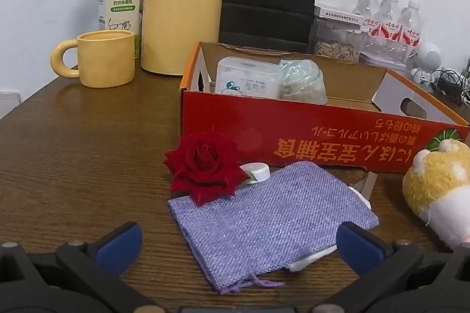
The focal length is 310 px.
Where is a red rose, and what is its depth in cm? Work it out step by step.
Pixel: (204, 166)
Edge pixels: (193, 135), (214, 199)
Size in the image = √((214 − 193)² + (199 − 135)²) = 67 px
Actual size ≈ 4.9 cm
Depth = focal length × actual size / size in the image = 310 × 4.9 / 67 = 22.7 cm
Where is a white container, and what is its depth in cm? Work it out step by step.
Pixel: (238, 75)
Edge pixels: (216, 74), (280, 80)
Size in the image = √((280 − 216)² + (80 − 74)²) = 64 px
Actual size ≈ 6.2 cm
Depth = focal length × actual size / size in the image = 310 × 6.2 / 64 = 30.0 cm
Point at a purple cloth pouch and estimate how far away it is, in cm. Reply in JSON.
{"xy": [276, 221], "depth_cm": 20.9}
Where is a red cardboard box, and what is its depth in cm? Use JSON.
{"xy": [376, 120], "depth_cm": 26.8}
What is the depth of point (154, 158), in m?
0.284
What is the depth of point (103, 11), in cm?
51.1
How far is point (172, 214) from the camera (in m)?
0.222
